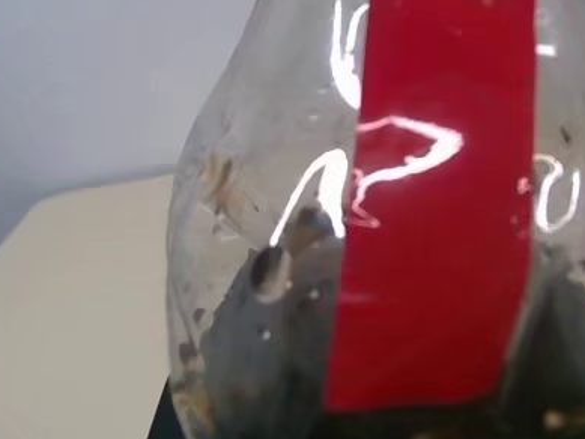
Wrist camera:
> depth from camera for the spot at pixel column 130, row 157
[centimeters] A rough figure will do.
55 cm
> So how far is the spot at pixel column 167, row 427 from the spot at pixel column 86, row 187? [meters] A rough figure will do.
0.53 m
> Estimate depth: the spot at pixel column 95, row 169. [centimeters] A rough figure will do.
56 cm
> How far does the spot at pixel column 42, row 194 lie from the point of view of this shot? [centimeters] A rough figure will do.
57 cm
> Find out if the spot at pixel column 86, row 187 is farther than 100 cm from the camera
no
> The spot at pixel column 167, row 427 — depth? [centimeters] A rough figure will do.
7 cm
